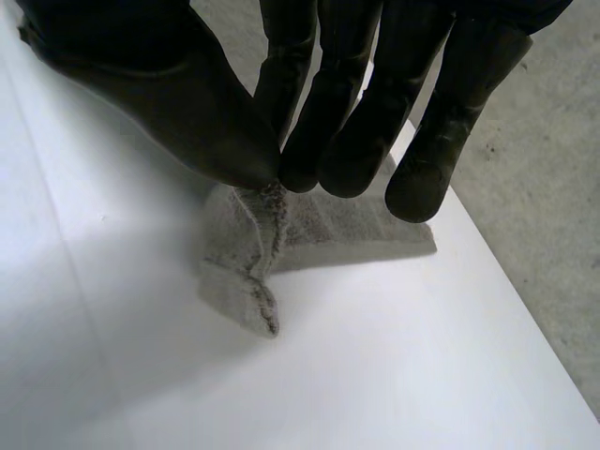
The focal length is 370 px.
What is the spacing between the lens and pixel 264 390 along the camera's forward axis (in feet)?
0.663

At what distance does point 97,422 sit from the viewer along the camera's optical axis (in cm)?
15.0

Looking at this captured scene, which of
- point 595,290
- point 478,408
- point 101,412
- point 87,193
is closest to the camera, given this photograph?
point 101,412

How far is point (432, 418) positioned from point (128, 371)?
8.82 inches

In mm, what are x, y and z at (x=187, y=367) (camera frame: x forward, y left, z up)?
(182, 54, -72)

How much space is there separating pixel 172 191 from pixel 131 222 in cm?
3.3

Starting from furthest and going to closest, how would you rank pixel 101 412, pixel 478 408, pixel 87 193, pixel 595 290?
1. pixel 595 290
2. pixel 478 408
3. pixel 87 193
4. pixel 101 412

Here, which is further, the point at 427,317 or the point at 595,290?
the point at 595,290

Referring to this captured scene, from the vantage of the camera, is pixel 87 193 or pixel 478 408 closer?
pixel 87 193

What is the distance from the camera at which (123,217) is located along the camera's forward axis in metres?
0.196

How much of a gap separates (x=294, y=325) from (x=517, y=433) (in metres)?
0.268

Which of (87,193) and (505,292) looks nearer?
(87,193)

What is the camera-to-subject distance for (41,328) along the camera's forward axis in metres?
0.154

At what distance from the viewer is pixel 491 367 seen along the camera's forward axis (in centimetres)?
37.3

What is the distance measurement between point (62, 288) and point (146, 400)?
63 millimetres

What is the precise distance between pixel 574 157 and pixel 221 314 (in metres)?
0.503

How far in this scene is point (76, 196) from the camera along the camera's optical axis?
0.612 feet

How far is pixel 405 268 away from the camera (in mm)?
362

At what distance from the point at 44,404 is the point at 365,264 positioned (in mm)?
241

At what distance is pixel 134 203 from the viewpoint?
20.4 centimetres

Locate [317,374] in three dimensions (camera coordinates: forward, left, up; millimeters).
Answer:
(229, -13, -95)

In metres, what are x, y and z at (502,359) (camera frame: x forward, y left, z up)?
(0.396, -0.222, -0.149)

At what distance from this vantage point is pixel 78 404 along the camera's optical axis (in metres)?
0.149
